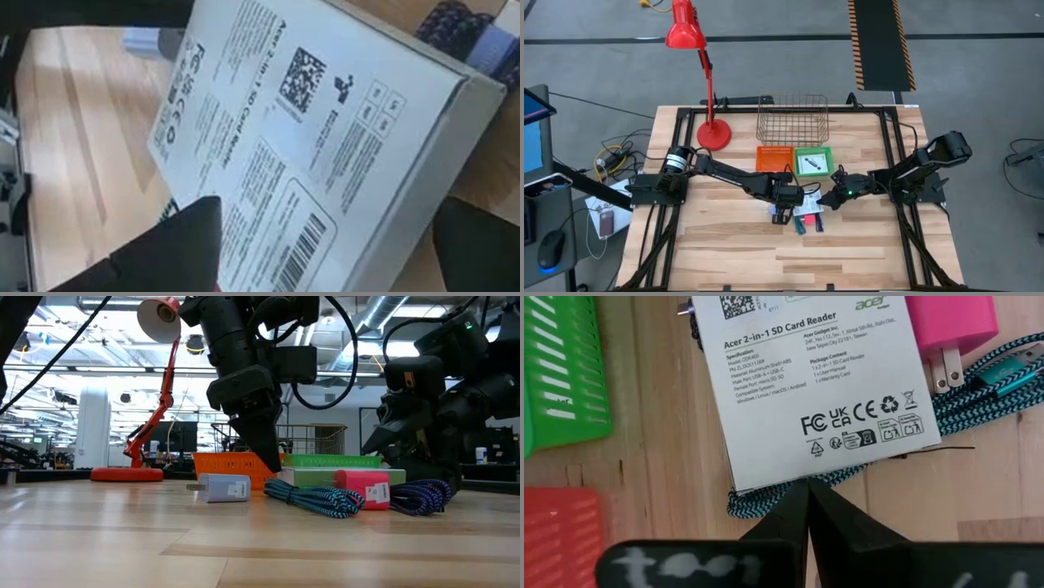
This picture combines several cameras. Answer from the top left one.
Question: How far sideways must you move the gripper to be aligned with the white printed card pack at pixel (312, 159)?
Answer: Left: 0.004m

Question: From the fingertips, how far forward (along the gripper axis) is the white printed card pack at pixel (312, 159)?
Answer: About 0.007m

